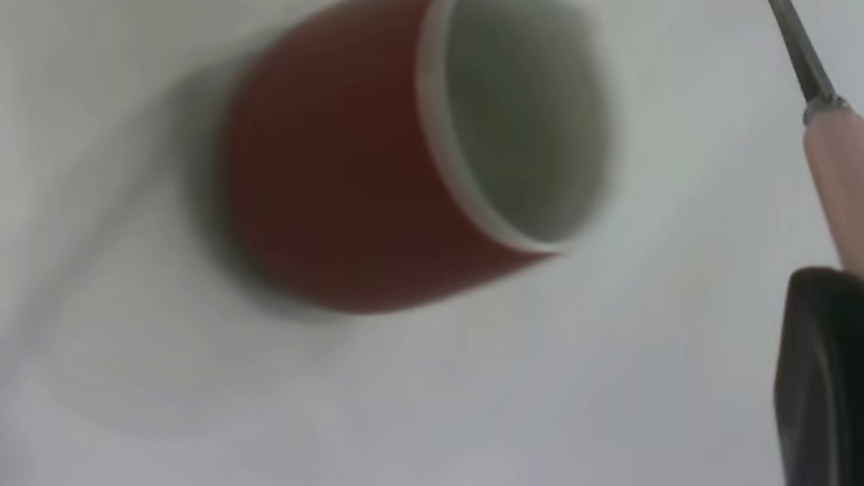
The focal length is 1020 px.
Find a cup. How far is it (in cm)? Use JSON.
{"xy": [415, 145], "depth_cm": 23.3}
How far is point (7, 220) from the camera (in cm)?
24.4
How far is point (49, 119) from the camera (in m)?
0.256
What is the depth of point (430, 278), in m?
0.261
